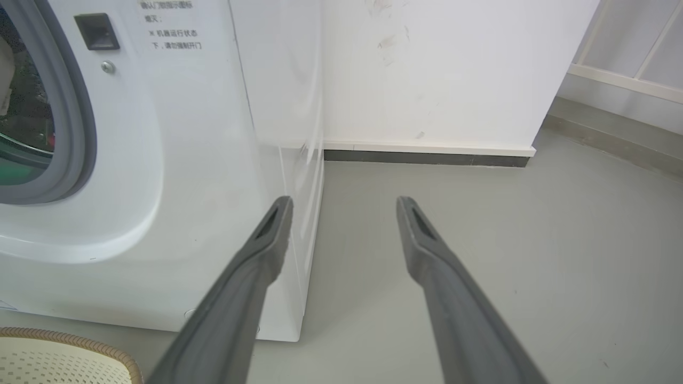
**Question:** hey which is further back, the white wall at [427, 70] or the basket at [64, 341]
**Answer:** the white wall

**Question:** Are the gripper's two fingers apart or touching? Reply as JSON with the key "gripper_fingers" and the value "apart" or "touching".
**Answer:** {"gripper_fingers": "apart"}

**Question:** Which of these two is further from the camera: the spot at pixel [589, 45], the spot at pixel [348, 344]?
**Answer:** the spot at pixel [589, 45]

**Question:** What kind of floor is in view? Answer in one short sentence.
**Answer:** It is a smooth, plain grey floor.

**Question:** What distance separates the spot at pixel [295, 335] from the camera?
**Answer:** 0.426 meters

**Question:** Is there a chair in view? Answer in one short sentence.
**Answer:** No, there is no chair in view.

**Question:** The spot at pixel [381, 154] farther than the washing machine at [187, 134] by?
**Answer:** 0.703 meters

